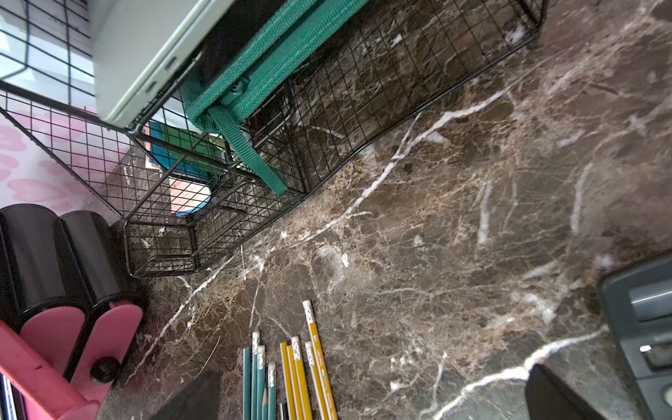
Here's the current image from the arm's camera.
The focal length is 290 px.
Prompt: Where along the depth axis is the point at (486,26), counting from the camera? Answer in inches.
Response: Roughly 8 inches

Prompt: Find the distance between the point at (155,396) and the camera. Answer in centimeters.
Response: Roughly 38 centimeters

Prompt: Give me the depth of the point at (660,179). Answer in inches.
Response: Roughly 6 inches

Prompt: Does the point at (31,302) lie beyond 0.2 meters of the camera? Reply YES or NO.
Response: YES

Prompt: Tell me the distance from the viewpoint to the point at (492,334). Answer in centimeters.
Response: Roughly 18 centimeters

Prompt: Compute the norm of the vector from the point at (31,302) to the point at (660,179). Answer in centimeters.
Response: Roughly 56 centimeters

